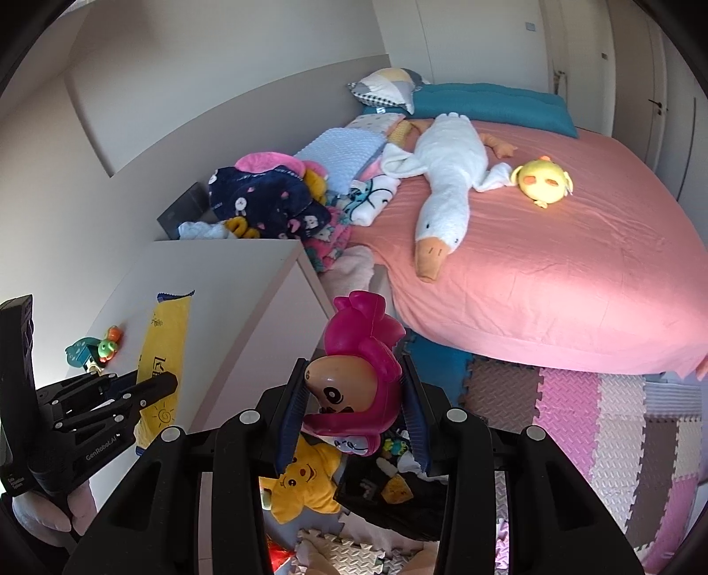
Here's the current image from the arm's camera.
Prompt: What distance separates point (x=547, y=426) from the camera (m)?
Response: Roughly 0.683 m

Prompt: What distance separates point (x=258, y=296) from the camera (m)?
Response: Roughly 0.316 m

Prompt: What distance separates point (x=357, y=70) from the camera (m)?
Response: Roughly 1.342 m

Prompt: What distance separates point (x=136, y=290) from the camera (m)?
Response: Roughly 0.426 m

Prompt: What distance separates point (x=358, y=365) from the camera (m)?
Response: Roughly 0.096 m

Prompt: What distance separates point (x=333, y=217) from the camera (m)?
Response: Roughly 0.699 m

